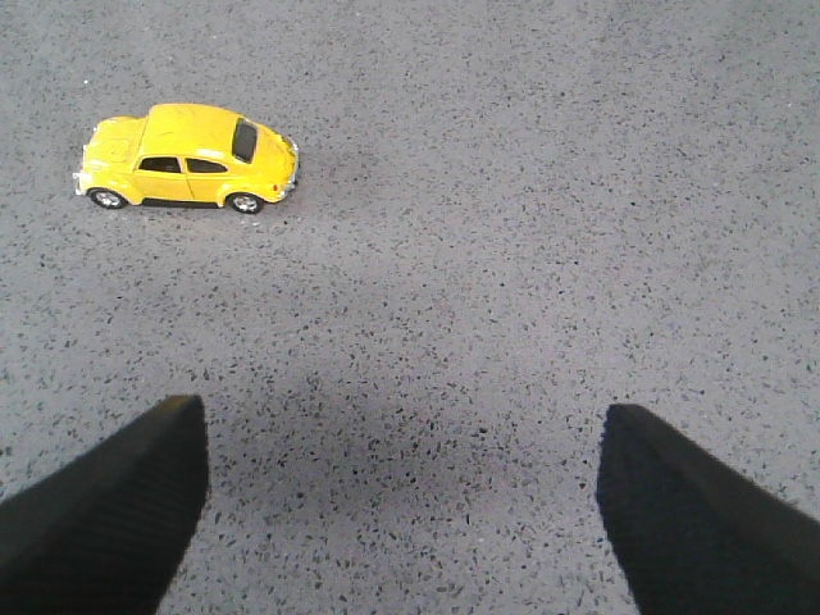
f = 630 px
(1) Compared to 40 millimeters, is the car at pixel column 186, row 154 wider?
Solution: Yes.
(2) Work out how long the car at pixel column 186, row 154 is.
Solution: It comes to about 106 millimeters.
